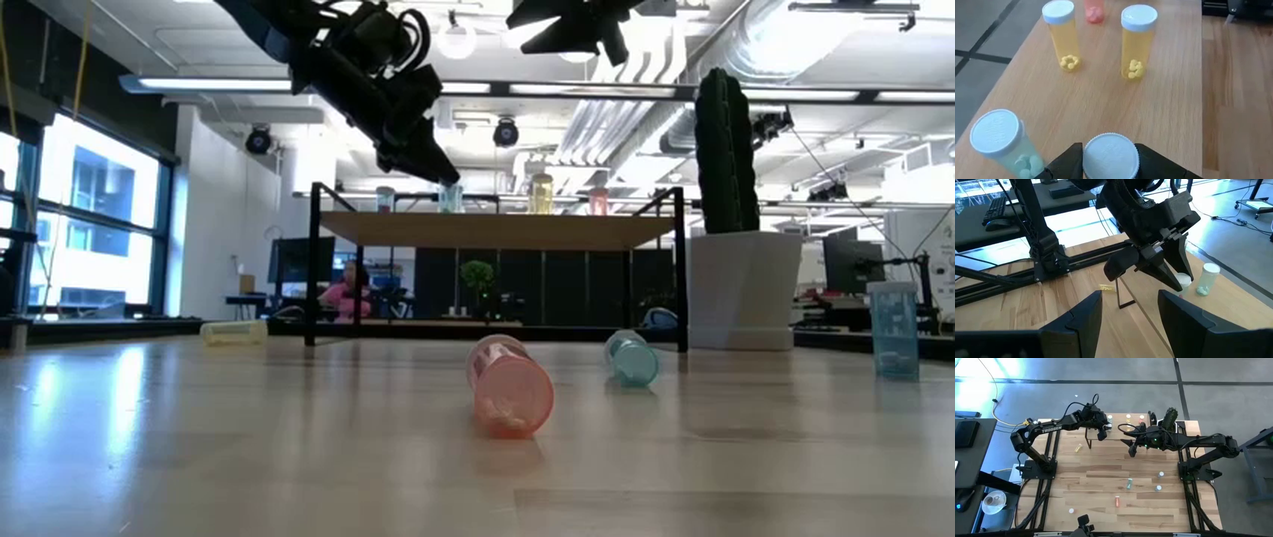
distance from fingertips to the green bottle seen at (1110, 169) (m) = 0.018
